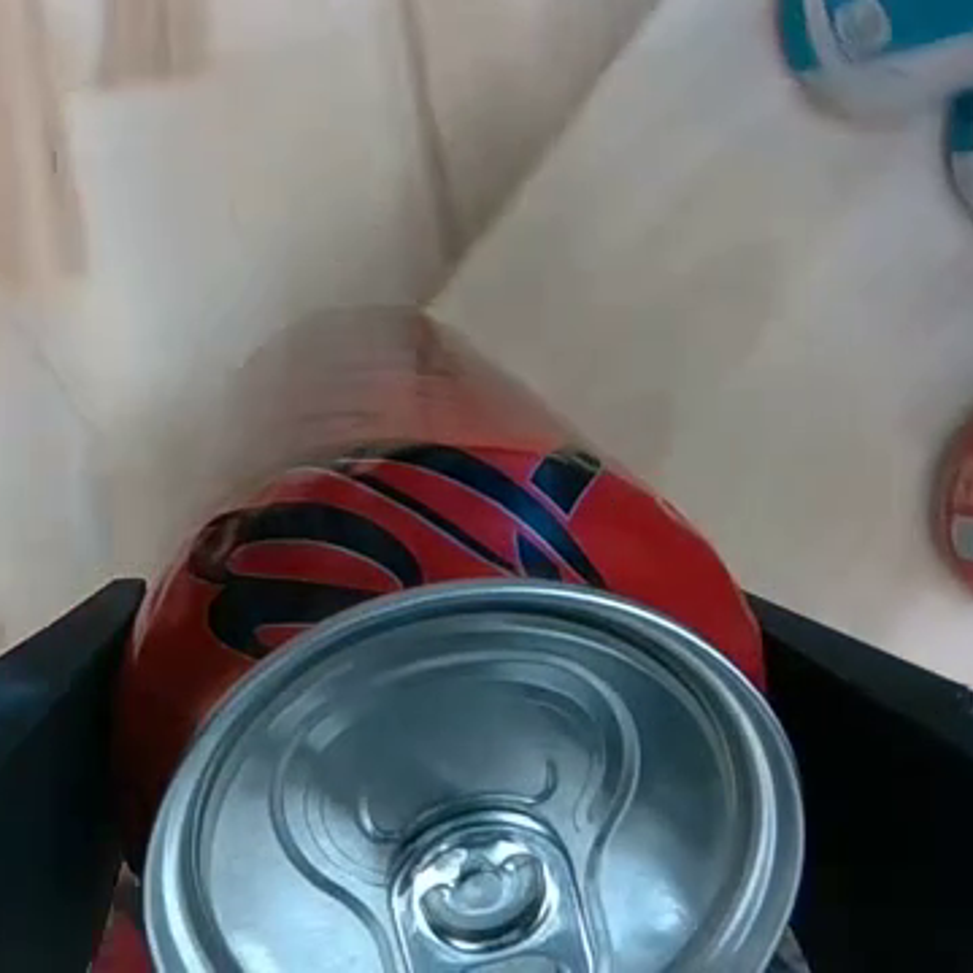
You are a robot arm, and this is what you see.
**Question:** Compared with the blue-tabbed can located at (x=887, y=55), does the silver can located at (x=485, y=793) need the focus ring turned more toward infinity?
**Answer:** no

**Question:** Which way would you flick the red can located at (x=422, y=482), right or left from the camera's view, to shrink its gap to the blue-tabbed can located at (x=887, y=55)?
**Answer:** right

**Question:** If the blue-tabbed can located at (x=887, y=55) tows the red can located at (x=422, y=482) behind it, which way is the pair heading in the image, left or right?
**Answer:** right

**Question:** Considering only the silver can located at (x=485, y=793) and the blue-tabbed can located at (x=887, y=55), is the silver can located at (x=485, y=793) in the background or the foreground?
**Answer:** the foreground

